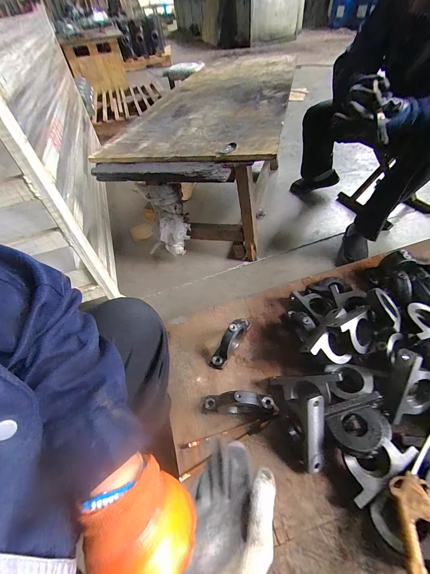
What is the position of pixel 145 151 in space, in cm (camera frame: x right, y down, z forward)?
(-18.4, -35.9, 67.4)

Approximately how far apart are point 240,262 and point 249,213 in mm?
225

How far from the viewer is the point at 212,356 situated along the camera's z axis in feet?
2.13

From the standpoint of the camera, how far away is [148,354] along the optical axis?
39.7cm

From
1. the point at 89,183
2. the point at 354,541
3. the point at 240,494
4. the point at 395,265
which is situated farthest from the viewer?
the point at 89,183

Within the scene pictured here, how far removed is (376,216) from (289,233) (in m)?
0.35

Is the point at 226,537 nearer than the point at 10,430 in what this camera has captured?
No

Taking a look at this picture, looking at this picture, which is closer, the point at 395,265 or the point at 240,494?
the point at 240,494

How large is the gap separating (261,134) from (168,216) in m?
0.45

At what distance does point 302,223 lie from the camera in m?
1.15

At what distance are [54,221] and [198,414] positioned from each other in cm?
56.4

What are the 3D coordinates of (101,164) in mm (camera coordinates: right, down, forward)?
(-303, -328, 677)

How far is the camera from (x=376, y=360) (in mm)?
541

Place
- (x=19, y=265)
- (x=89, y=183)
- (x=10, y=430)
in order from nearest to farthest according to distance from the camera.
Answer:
1. (x=10, y=430)
2. (x=19, y=265)
3. (x=89, y=183)

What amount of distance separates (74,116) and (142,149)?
120.6 centimetres

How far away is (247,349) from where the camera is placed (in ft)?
2.20

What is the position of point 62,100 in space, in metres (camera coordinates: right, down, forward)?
(-0.718, -0.881, 1.196)

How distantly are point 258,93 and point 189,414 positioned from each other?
95.6 cm

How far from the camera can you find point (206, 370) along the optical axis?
646 millimetres

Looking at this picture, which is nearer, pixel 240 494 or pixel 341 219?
pixel 240 494

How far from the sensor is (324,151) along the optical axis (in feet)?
3.43

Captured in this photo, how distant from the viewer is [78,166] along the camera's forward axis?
2.937 ft

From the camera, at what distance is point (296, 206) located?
48.56 inches
